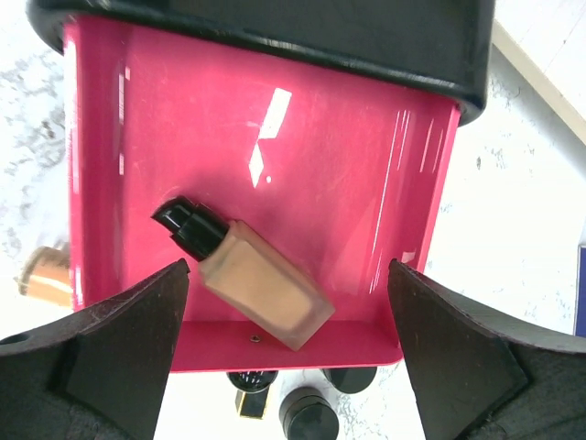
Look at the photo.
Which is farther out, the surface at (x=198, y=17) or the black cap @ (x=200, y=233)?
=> the black cap @ (x=200, y=233)
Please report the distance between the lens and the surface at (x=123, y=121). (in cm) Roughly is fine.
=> ~17 cm
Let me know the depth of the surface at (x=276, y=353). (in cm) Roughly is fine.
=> ~19 cm
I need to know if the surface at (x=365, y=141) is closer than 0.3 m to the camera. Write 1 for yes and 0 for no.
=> 1
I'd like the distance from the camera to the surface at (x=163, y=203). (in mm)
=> ~168 mm
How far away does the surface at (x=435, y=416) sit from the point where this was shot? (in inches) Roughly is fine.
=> ~4 in
